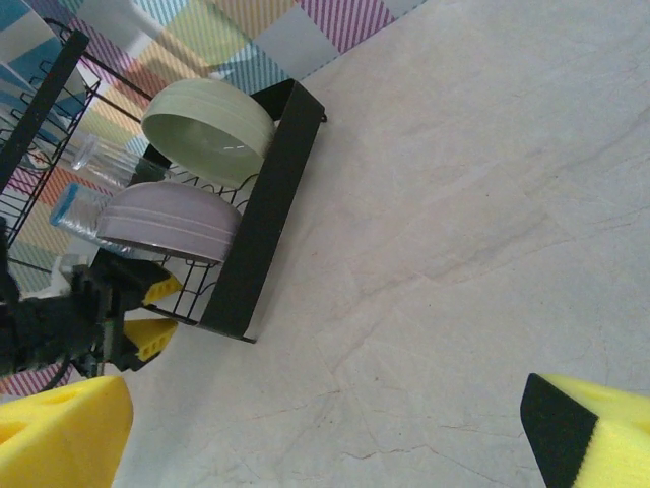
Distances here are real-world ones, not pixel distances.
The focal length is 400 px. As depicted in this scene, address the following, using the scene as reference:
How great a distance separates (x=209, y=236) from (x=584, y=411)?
33.1 cm

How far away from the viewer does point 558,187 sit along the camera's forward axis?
269 millimetres

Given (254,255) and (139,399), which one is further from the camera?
(139,399)

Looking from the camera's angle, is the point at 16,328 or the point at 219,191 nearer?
the point at 16,328

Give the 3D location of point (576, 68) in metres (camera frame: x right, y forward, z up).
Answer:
(0.191, 0.295, 0.132)

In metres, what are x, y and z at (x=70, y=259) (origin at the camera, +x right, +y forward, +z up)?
(-0.266, 0.421, -0.015)

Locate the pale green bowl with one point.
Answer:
(208, 126)

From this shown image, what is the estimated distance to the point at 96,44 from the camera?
23.14 inches

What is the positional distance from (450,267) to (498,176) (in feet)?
0.26

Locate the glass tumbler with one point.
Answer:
(74, 206)

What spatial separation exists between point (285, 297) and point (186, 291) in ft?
0.65

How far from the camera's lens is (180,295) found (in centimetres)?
54.5

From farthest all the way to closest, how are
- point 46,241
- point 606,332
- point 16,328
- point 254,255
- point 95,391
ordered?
point 46,241
point 254,255
point 16,328
point 606,332
point 95,391

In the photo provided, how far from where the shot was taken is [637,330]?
211mm

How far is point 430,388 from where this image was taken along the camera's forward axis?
0.895 feet

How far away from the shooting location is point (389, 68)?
44.7cm

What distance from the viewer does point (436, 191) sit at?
33.6 cm

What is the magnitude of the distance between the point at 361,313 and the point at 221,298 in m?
0.13

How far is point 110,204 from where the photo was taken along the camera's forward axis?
0.37 m

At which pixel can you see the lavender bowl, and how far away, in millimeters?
(168, 225), 352 millimeters
